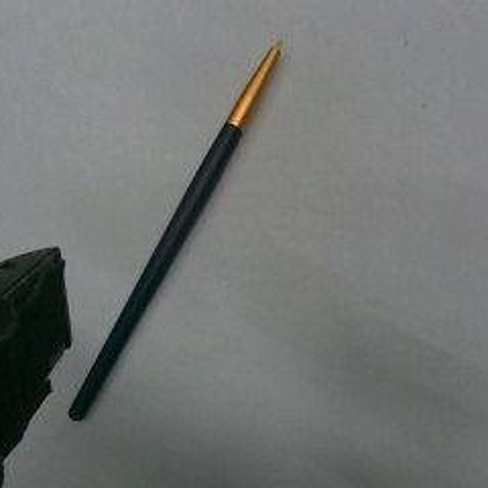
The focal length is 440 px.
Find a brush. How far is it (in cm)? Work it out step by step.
Pixel: (177, 228)
Opposite edges: (76, 419), (279, 43)
Span in the image = sqrt((279 - 76)^2 + (419 - 43)^2) = 427 px
True span ≈ 14.8 cm
Distance = focal length * true span / span in the image = 440 * 14.8 / 427 = 15.3 cm
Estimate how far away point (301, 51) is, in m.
0.17
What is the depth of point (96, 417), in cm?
14.0
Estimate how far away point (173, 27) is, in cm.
17.9
